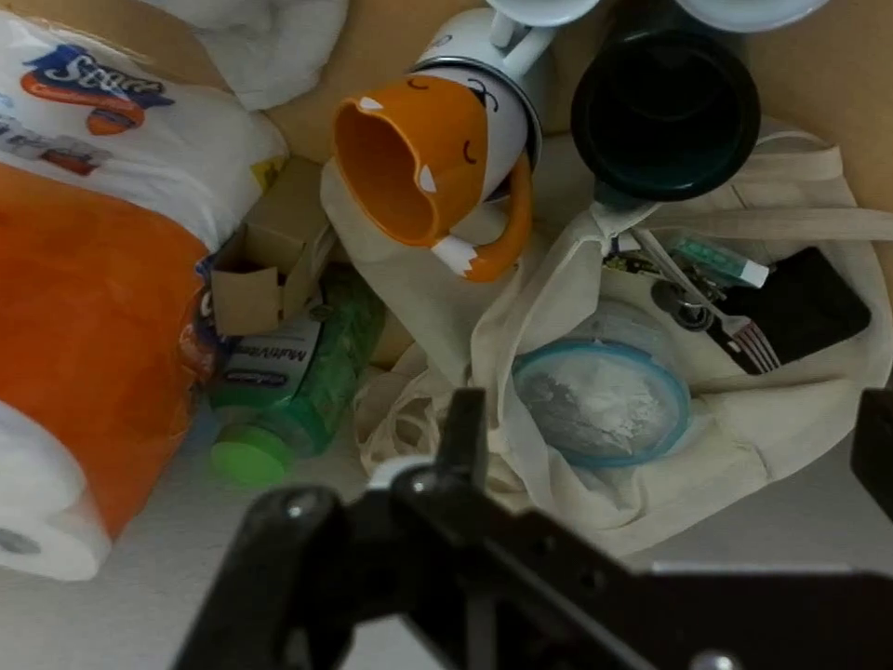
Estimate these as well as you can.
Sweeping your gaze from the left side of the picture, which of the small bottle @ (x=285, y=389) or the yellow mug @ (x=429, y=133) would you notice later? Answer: the yellow mug
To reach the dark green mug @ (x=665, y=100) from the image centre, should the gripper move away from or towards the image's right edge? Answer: towards
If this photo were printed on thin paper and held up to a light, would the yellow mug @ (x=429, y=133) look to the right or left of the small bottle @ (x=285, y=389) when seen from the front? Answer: right
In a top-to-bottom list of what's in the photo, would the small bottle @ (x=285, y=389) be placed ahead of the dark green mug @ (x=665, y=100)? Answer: no
